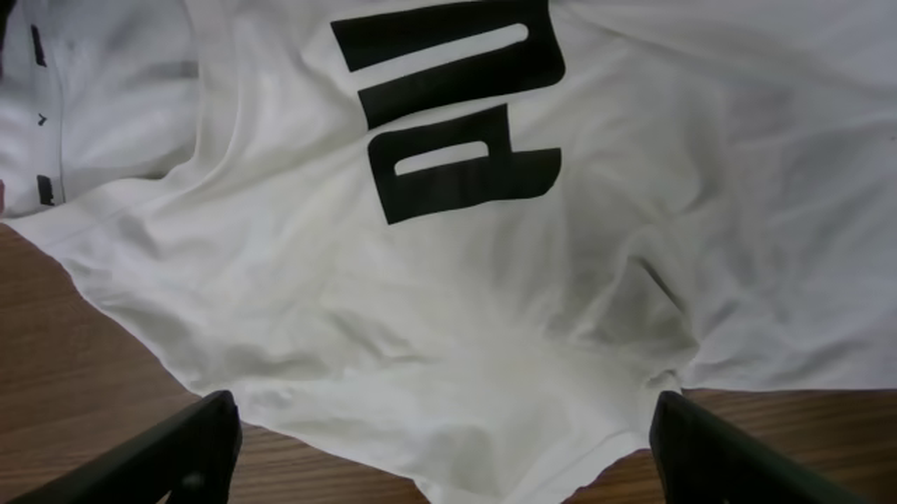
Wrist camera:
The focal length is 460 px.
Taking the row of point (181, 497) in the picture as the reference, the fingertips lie above it.
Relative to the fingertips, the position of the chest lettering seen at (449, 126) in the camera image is higher.
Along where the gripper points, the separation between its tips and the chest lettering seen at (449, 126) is 5.2in.
